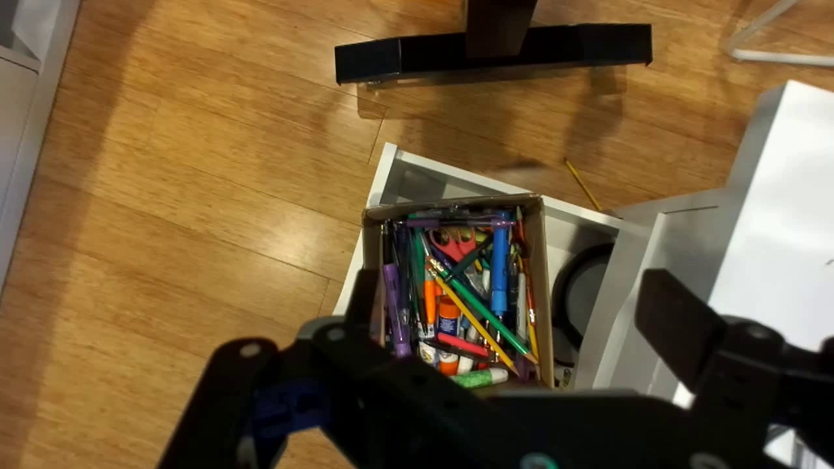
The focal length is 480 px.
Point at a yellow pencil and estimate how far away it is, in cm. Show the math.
Pixel: (450, 292)
Edge pixels: (437, 277), (519, 374)
Span in the image = sqrt((519 - 437)**2 + (374 - 277)**2) = 127 px
Actual span ~ 14.4 cm
Distance from the camera = focal length * actual span / span in the image = 480 * 14.4 / 127 = 54.4 cm
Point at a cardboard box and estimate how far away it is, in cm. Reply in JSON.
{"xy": [378, 213], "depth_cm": 54.0}
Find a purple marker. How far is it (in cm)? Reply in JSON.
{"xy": [389, 268], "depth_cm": 54.9}
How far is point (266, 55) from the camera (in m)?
1.103
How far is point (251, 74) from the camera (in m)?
1.106
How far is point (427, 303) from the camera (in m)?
0.560
